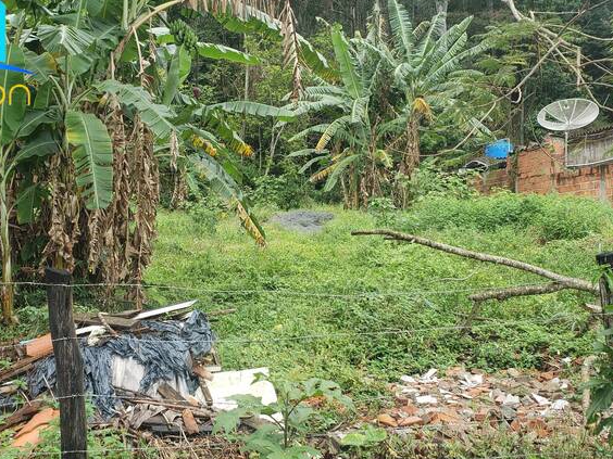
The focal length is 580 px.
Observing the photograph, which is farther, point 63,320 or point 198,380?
point 198,380

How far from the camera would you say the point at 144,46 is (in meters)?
6.95

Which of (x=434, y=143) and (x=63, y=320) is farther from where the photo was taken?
(x=434, y=143)

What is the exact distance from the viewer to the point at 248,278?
796 cm

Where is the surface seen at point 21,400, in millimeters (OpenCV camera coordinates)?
(-2062, 1241, 4193)

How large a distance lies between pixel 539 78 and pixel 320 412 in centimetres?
1759

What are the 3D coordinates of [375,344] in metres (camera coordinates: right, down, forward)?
(0.68, 1.14, 5.77)

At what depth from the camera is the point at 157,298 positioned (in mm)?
7050

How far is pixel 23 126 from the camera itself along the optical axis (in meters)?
5.84

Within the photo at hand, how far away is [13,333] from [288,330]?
280cm

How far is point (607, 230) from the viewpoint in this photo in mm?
9142

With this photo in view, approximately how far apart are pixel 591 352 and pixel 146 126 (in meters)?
4.98

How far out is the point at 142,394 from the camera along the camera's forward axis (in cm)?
444

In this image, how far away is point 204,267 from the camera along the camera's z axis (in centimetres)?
843

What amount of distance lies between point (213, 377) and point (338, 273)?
324 cm

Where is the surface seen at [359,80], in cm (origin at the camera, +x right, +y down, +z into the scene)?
(135, -381, 1492)

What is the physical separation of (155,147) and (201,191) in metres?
10.4

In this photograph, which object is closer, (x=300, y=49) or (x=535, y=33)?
(x=535, y=33)

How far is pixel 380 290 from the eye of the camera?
22.8ft

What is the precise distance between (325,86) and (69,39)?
11.8 metres

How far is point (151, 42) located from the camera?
7.05 m

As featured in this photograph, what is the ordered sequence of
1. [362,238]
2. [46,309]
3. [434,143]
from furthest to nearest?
[434,143] > [362,238] > [46,309]

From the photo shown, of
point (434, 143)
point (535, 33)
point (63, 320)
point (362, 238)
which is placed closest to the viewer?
point (63, 320)
